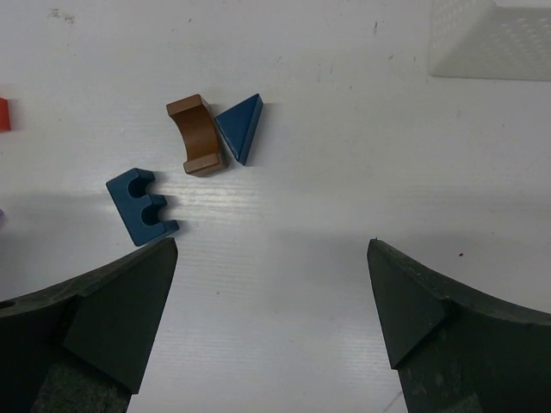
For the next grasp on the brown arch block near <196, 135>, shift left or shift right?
left
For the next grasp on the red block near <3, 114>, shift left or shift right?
left
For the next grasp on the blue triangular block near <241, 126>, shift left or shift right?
left
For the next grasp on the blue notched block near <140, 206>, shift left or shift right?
left
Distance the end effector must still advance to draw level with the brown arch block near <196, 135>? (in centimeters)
about 14.6 cm
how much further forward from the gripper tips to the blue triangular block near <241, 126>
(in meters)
about 0.136 m
